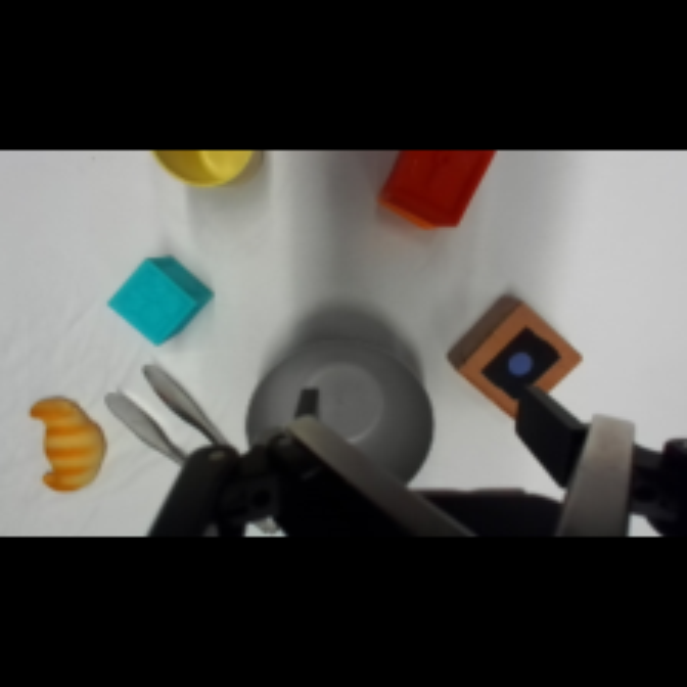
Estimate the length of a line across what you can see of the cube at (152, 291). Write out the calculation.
Physical size ≈ 5.7 cm
Edge pixels: (132, 273), (184, 320)
Size in pixels = sqrt((184 - 132)^2 + (320 - 273)^2) = 70 px
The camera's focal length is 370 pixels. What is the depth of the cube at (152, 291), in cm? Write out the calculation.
Depth = focal length * physical size / size in pixels = 370 * 5.7 / 70 = 30.1 cm
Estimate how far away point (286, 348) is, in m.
0.388
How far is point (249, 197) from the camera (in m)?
0.350
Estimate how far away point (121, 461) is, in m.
0.414
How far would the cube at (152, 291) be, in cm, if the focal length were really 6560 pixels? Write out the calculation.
Depth = focal length * physical size / size in pixels = 6560 * 5.7 / 70 = 534.2 cm
